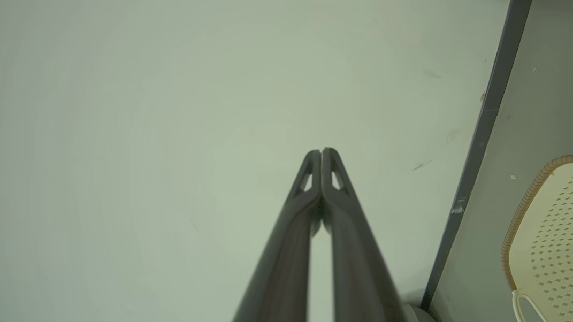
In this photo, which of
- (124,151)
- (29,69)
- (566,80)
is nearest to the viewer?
(566,80)

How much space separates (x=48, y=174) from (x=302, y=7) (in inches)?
26.17

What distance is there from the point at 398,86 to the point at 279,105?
254mm

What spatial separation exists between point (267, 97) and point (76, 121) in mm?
388

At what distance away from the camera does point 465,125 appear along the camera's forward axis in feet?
1.976

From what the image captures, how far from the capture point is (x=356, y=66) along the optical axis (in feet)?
1.674

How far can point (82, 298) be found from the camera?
0.951 m

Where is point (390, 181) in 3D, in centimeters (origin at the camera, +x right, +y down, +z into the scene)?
(28.5, 5.7, 71.1)

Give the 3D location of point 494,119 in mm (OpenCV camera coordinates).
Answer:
(496, -98, 583)

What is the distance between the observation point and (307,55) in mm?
494

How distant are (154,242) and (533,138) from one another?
0.970 metres

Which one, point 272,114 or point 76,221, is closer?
point 272,114

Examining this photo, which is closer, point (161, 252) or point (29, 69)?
point (29, 69)

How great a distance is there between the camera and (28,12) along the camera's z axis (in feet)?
1.385

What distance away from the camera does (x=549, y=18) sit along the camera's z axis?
40.2 cm

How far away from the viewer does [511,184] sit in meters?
0.574

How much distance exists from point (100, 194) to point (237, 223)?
1.125 ft

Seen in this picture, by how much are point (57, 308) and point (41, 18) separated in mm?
1023

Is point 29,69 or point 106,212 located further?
point 106,212

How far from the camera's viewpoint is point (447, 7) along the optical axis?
0.443m

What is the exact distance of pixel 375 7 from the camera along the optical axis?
443mm

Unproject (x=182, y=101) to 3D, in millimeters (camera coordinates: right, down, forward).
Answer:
(-206, -118, 541)

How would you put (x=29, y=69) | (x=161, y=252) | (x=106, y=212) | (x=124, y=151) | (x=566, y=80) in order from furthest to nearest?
(x=161, y=252), (x=106, y=212), (x=124, y=151), (x=29, y=69), (x=566, y=80)
